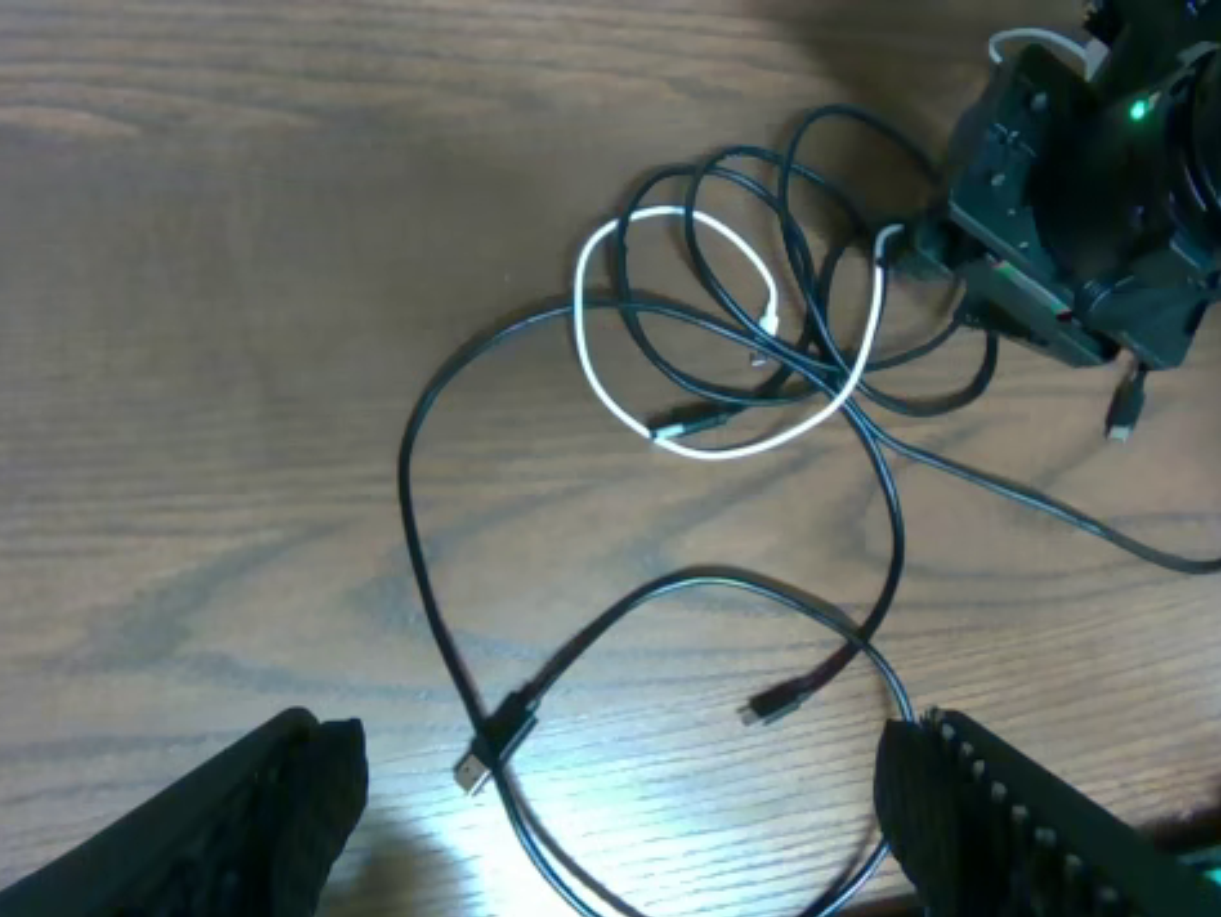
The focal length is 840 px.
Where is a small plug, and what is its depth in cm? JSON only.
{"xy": [511, 722], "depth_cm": 34.7}
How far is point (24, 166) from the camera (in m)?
0.350
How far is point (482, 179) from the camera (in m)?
0.385
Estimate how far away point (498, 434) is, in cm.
36.7
